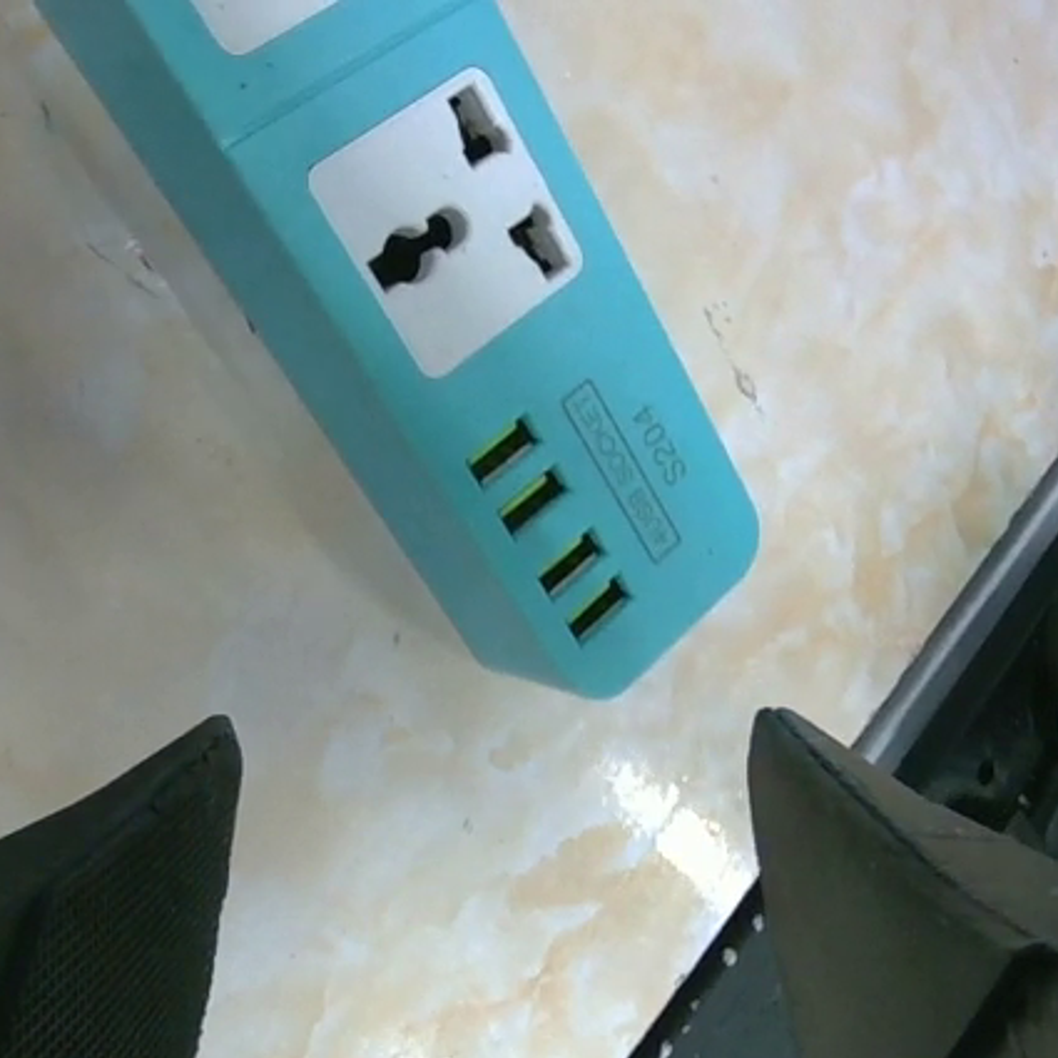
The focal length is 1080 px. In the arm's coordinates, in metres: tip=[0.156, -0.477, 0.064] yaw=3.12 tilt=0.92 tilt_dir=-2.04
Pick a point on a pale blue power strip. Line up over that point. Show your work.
Pale blue power strip: pixel (354, 150)
Where the gripper would land: (366, 689)
Gap right in the image ~ -0.016 m
Gap up in the image ~ 0.082 m
Image right, in the arm's axes = (cos(yaw), sin(yaw)) = (cos(3.12), sin(3.12)) = (-1.000, 0.022)
Image up, in the arm's axes = (-sin(yaw), cos(yaw)) = (-0.022, -1.000)
Move = gap right * image right + gap up * image up = -0.016 * (-1.000, 0.022) + 0.082 * (-0.022, -1.000) = (0.014, -0.082) m
New position = tip + move = (0.156, -0.477) + (0.014, -0.082) = (0.170, -0.559) m
Distance to move = sqrt(0.014**2 + (-0.082)**2) = 0.083 m
Lined up before the move (within 0.02 m)? 0.083 >= 0.02, so no
